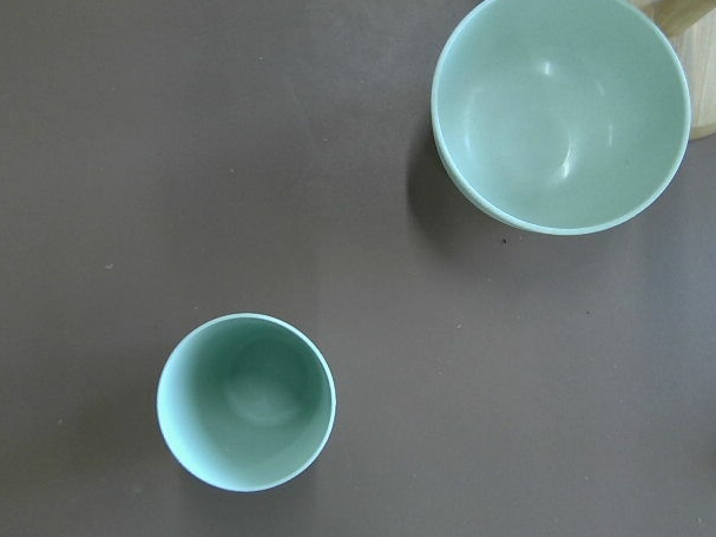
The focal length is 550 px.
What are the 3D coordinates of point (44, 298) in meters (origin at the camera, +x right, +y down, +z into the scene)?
(-0.184, 0.017, 0.318)

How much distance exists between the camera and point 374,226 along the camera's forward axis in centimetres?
32.9

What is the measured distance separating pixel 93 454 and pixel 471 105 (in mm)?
299

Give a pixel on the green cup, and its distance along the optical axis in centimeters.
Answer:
(245, 403), 31.6 centimeters

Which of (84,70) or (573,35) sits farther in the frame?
(84,70)

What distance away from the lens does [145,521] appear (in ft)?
1.020

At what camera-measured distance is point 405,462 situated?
0.319m

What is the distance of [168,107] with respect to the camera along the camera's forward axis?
32.9 centimetres

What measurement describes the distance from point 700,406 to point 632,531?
85mm

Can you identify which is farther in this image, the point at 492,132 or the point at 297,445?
the point at 492,132

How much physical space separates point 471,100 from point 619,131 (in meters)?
0.086

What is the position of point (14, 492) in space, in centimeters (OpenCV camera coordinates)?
(-19.7, 12.9, 30.9)

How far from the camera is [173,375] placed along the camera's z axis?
0.801 ft

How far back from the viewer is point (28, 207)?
12.65 inches

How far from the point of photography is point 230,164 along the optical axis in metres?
0.328

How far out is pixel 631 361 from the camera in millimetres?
329

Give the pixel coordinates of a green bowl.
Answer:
(559, 105)

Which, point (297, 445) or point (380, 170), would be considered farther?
point (380, 170)

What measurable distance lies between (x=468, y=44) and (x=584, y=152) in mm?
95
